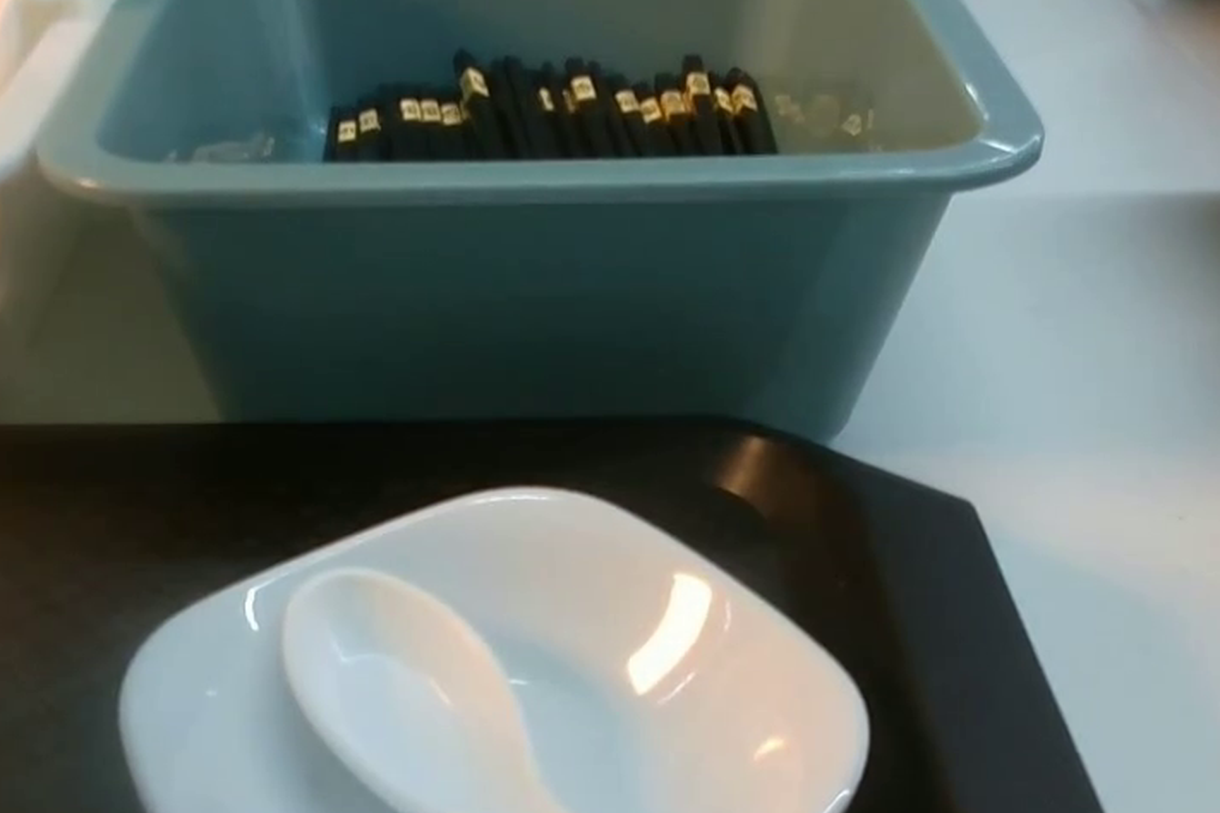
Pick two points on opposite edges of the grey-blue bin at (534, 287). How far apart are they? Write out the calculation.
Real size ≈ 18.2 cm
Edges: (129, 211), (942, 211)
Apparent size = 942 - 129 = 813 px
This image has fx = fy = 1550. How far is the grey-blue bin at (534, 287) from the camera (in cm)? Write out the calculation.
Distance = focal length * real size / apparent size = 1550 * 18.2 / 813 = 34.7 cm
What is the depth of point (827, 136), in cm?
50.3
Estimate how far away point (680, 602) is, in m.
0.302
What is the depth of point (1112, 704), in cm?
34.7
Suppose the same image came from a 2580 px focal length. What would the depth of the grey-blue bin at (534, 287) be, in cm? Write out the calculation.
Distance = focal length * real size / apparent size = 2580 * 18.2 / 813 = 57.8 cm
